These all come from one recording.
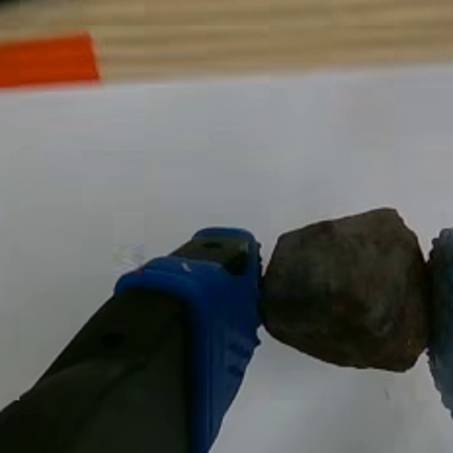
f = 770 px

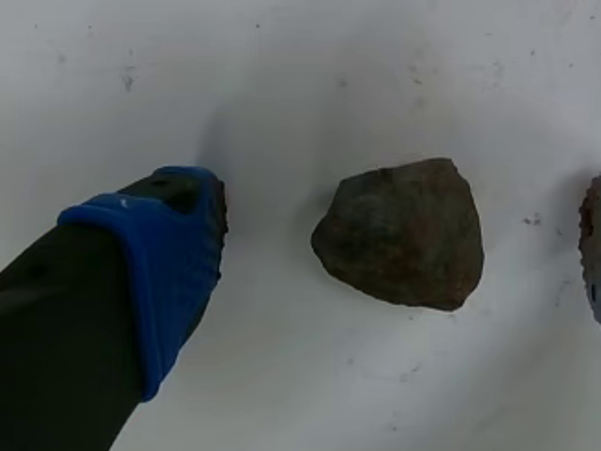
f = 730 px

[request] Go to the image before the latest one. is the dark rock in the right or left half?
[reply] right
